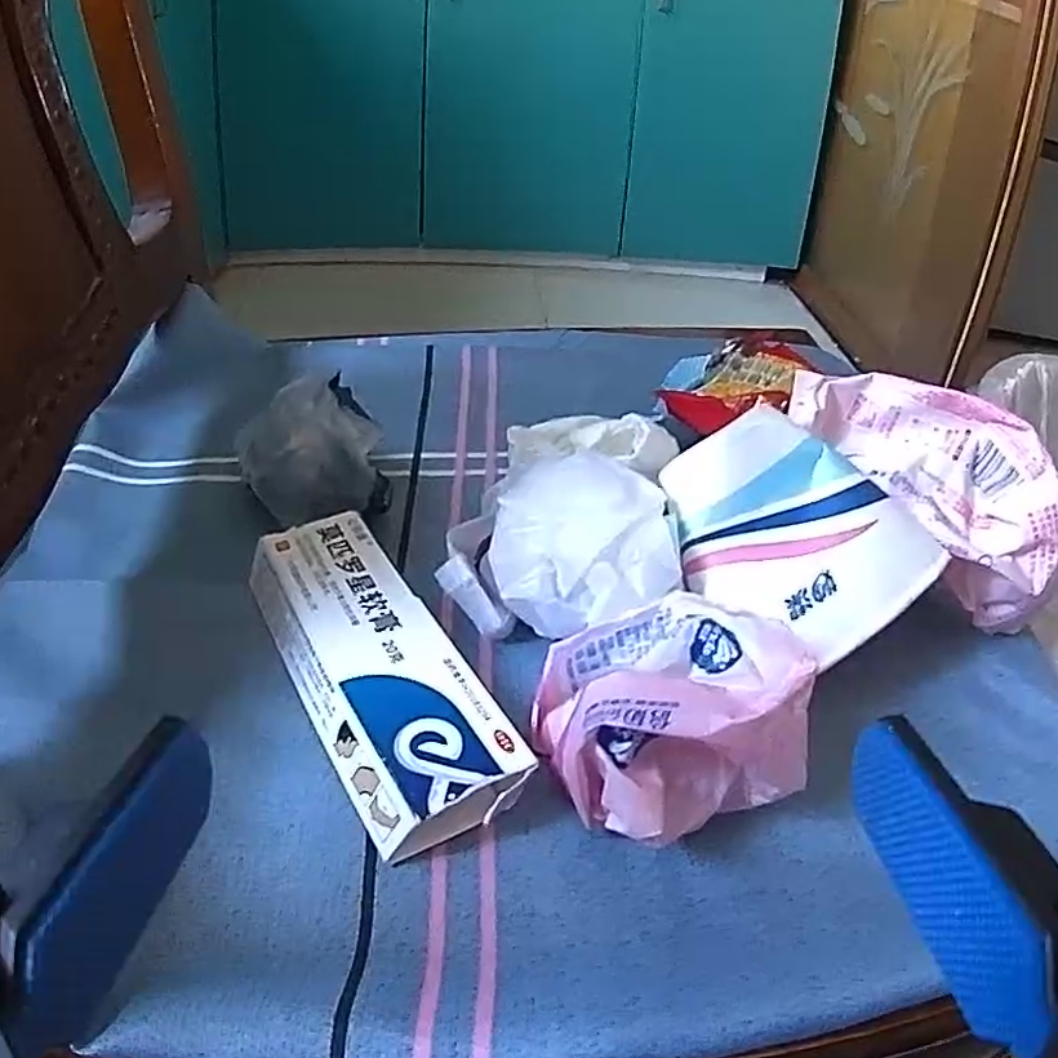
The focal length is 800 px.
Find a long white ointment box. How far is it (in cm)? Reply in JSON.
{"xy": [386, 674], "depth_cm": 24.4}
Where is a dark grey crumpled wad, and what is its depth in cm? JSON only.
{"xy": [309, 447], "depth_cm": 31.1}
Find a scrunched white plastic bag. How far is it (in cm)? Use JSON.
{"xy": [578, 545], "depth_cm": 24.5}
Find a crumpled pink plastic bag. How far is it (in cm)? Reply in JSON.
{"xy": [670, 716], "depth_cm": 18.8}
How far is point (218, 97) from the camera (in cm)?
133.4
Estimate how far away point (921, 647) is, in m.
0.283
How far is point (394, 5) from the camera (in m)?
1.270
